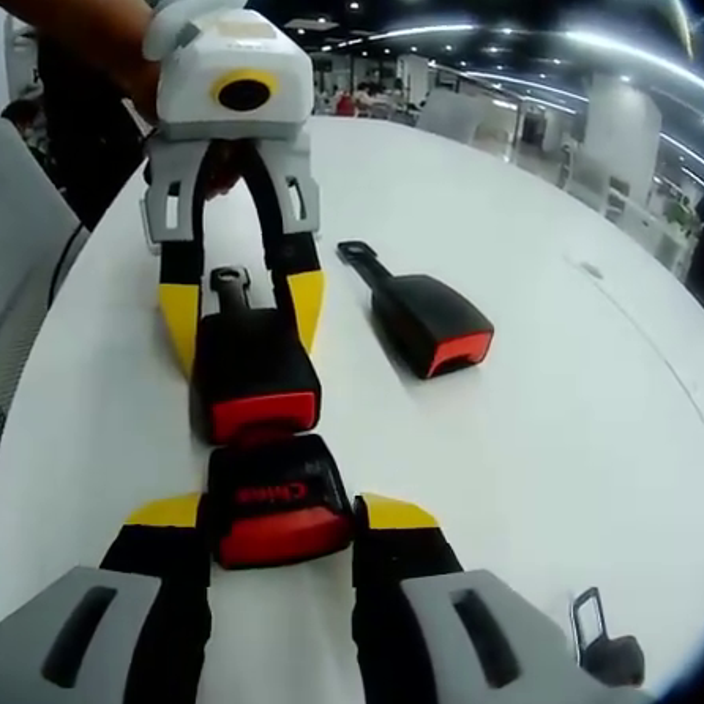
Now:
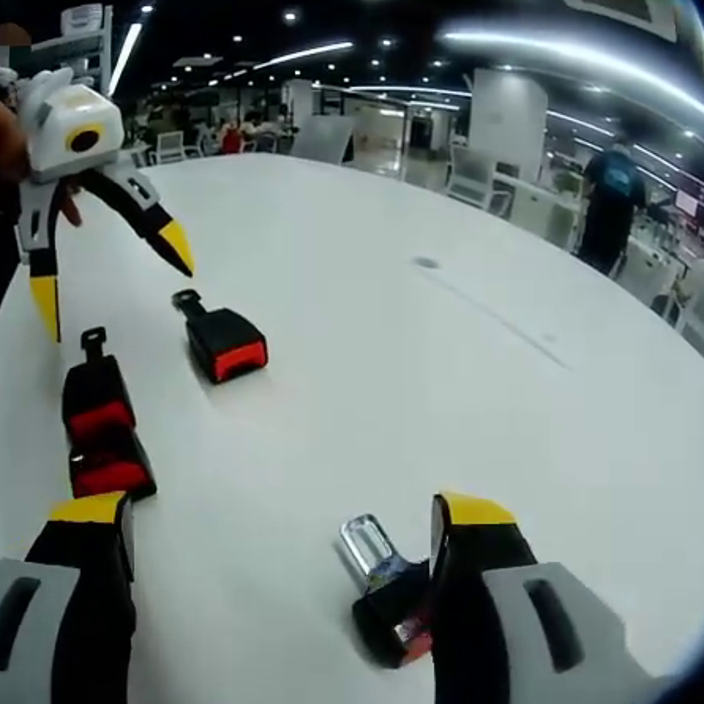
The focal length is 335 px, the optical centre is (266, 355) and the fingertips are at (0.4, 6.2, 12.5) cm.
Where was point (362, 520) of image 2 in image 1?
[589, 594]
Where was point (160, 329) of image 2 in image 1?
[326, 283]
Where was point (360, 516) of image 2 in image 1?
[588, 590]
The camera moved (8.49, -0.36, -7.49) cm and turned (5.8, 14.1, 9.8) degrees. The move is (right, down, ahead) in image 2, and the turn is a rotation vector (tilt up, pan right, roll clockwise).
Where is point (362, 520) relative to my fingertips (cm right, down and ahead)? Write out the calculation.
In image 1: (589, 594)
Lens distortion: too large to triangulate
Estimated depth ≈ 16.5 cm
Right of the camera ≈ 5.3 cm
Down from the camera ≈ 9.2 cm
From the fingertips = (right, down, depth) − fingertips = (5.3, 9.2, 16.5) − (0.4, 6.2, 12.5) = (4.9, 3.0, 4.0) cm
Between the fingers? no
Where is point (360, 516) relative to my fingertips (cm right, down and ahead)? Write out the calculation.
In image 1: (588, 590)
Lens distortion: too large to triangulate
Estimated depth ≈ 16.5 cm
Right of the camera ≈ 5.2 cm
Down from the camera ≈ 8.9 cm
From the fingertips = (right, down, depth) − fingertips = (5.2, 8.9, 16.5) − (0.4, 6.2, 12.5) = (4.8, 2.7, 4.0) cm
Between the fingers? no
